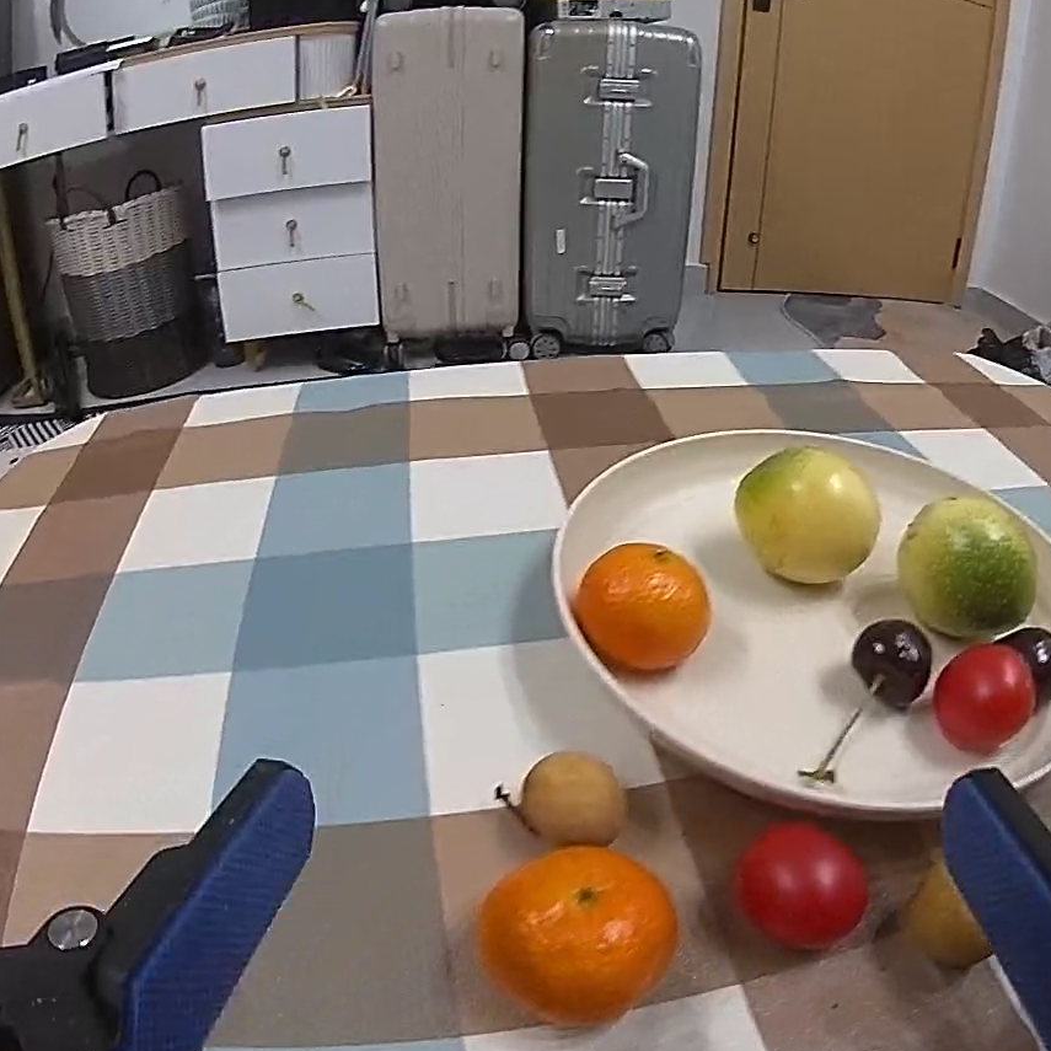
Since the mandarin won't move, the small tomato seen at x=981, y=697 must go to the left in the image to meet it.
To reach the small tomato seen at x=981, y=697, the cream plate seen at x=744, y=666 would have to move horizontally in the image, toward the right.
